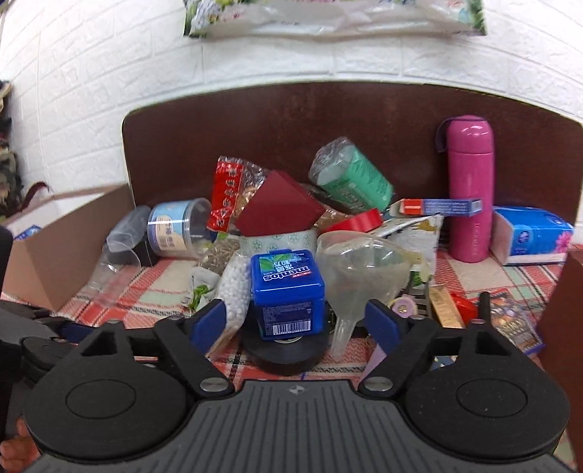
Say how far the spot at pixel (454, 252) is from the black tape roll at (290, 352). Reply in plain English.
Estimated: 0.278 m.
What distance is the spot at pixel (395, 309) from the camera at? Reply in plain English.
0.213 m from the camera.
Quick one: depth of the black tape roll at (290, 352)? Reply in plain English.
0.218 m from the camera.
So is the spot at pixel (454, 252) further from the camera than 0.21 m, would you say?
Yes
